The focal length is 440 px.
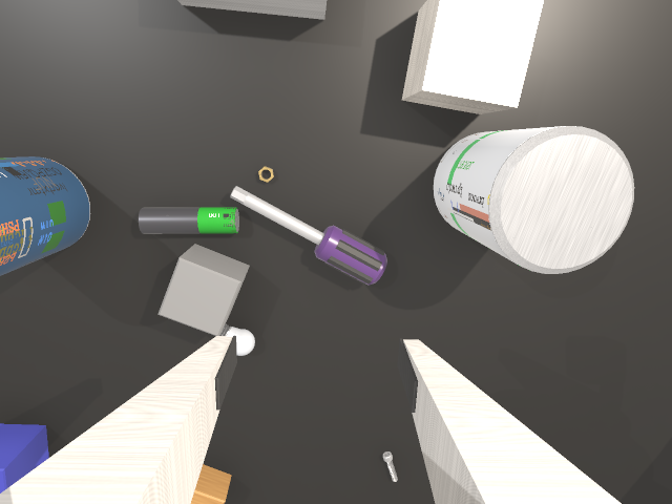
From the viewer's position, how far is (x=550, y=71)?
304 mm

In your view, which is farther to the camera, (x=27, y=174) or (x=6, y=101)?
(x=6, y=101)

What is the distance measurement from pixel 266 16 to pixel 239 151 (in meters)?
0.089

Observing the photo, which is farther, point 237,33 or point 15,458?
point 15,458

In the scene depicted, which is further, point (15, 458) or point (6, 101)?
point (15, 458)

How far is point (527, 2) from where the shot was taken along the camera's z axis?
0.240 m

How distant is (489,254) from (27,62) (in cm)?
34.6

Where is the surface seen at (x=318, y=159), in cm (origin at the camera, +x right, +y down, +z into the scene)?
(-1.2, -6.6, 30.9)

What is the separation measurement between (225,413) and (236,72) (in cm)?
25.9

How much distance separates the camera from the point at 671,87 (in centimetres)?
31.1

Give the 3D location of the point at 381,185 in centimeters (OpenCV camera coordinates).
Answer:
(3.3, -4.8, 31.6)

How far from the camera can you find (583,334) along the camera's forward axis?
354 mm

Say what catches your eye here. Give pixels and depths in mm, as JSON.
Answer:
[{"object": "screwdriver", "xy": [329, 244], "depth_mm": 297}, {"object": "can", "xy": [538, 194], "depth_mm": 212}, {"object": "bolt", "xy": [390, 464], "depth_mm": 366}, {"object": "battery", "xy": [188, 221], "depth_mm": 296}, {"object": "block", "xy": [203, 289], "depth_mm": 283}, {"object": "bulb", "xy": [243, 339], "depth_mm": 320}]

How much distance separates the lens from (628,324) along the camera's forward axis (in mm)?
355

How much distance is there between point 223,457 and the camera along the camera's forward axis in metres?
0.363

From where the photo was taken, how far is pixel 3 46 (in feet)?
0.923

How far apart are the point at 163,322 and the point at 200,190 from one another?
0.347ft

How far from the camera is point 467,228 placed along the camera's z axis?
0.866 ft
